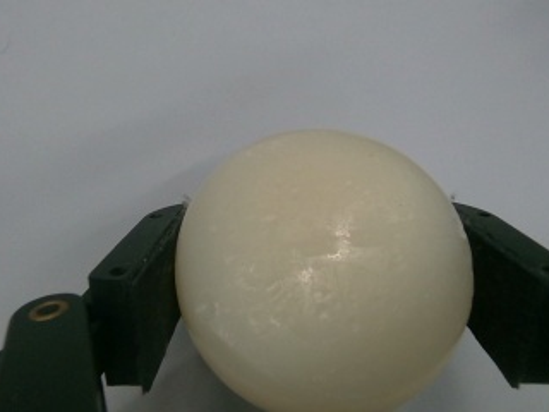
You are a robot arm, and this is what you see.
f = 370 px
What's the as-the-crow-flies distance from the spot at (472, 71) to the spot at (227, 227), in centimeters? 14.6 cm
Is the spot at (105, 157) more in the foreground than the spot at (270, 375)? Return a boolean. False
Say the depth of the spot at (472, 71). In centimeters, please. 16.3 cm
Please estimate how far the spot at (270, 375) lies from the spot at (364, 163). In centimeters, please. 4.6 cm
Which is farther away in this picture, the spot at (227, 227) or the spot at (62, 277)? The spot at (62, 277)
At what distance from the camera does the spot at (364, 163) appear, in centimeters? 8.0 cm
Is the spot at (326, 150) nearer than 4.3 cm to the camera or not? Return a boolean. False
